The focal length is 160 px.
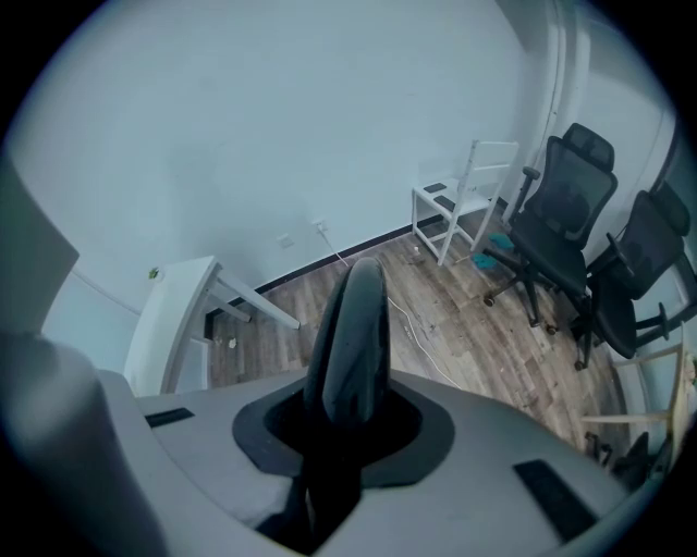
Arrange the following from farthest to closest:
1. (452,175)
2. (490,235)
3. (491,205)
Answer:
1. (490,235)
2. (452,175)
3. (491,205)

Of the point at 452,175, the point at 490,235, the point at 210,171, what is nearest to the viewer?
the point at 210,171

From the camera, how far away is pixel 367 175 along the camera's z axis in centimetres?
89.4

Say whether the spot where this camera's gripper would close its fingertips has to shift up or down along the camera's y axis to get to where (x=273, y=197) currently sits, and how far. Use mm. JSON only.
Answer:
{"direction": "up", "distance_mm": 544}

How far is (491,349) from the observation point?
79.0cm

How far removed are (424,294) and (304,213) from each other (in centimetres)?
96.5

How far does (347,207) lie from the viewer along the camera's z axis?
3.392 ft

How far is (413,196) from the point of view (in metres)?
1.097

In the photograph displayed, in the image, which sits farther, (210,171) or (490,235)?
(490,235)

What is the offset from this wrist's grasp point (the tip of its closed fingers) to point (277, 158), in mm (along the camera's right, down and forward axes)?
(-350, -684, 564)

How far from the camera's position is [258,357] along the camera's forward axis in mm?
1109

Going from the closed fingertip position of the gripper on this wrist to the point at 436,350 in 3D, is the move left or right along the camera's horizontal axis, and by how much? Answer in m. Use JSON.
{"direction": "right", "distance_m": 0.541}

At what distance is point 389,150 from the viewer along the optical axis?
0.796 metres

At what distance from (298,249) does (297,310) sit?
469 mm

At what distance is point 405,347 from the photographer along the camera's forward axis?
0.937 m

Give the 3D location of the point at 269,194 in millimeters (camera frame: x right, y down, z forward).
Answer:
(-441, -502, 804)

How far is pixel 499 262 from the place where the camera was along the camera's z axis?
1046 mm

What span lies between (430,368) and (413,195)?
46.72 inches

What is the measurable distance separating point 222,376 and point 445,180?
2.403 m

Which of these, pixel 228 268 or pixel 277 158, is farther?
pixel 228 268

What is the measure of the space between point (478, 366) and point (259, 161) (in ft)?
5.453

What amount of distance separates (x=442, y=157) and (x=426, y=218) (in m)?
0.516

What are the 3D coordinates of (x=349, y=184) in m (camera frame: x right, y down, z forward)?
(0.006, -0.604, 0.910)

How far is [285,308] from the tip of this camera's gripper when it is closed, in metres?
1.277

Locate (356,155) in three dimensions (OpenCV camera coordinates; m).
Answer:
(0.048, -0.717, 0.778)

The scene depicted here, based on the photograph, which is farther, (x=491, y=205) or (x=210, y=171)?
(x=491, y=205)

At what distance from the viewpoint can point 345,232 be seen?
47.00 inches
